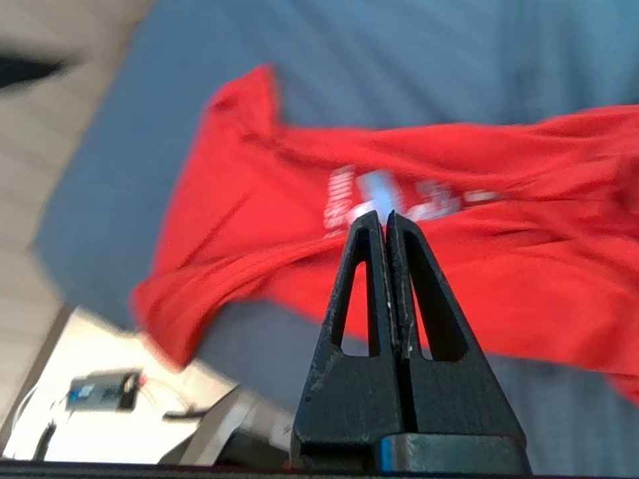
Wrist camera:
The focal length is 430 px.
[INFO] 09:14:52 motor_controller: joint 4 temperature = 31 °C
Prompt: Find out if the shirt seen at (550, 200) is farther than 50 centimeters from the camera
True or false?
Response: false

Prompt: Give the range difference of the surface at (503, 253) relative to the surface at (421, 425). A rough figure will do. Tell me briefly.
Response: Something like 24 centimeters.

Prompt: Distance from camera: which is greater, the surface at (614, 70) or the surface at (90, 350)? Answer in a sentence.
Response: The farther one is the surface at (90, 350).

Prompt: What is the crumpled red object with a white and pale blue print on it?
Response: It is a red piece of fabric that appears to be a garment, such as a shirt.

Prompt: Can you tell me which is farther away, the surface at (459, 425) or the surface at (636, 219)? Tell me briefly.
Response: The surface at (636, 219).

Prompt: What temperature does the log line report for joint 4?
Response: 31 °C

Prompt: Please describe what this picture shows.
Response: The picture shows a black gripper in front of a crumpled red cloth with a printed design, lying on a blue-grey fabric surface, with a small dark device and cables blurred at the lower left.

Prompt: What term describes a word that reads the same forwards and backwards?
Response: Such a word is called a palindrome.

